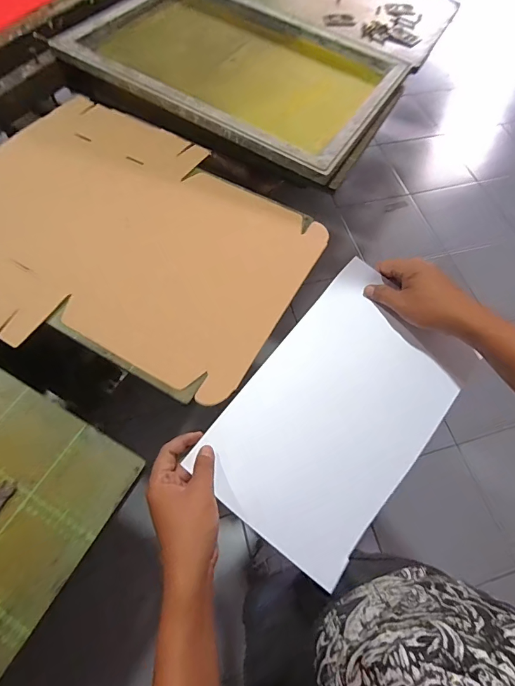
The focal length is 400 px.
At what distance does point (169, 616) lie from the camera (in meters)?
0.350

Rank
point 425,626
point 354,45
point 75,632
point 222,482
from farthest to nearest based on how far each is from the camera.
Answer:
point 75,632, point 354,45, point 222,482, point 425,626

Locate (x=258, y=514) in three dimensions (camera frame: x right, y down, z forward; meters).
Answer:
(0.002, 0.179, 0.434)

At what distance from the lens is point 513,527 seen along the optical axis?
131.0cm

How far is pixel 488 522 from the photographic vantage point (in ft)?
4.394

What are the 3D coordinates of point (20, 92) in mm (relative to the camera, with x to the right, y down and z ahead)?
(-485, -516, 808)

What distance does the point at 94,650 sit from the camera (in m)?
1.307

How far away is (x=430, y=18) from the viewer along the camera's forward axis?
3.404 ft

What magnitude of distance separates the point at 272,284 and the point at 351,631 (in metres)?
0.478

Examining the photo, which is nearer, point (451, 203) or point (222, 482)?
point (222, 482)

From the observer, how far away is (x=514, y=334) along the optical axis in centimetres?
38.5

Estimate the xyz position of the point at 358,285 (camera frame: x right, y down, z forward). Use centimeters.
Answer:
(12.5, -7.2, 48.9)

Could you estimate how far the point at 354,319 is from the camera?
1.606 feet

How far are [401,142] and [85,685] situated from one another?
2.819m

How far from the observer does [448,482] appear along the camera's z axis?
1.407m

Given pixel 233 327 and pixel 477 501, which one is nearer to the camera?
pixel 233 327

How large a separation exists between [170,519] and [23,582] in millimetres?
213

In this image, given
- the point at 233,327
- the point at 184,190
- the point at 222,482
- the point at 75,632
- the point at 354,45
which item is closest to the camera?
the point at 222,482

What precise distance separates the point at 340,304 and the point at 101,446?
0.354 meters

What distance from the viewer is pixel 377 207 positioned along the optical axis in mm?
2061

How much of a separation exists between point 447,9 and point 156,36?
817 mm

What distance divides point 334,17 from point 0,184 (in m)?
0.931

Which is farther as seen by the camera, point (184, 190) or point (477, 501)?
point (477, 501)
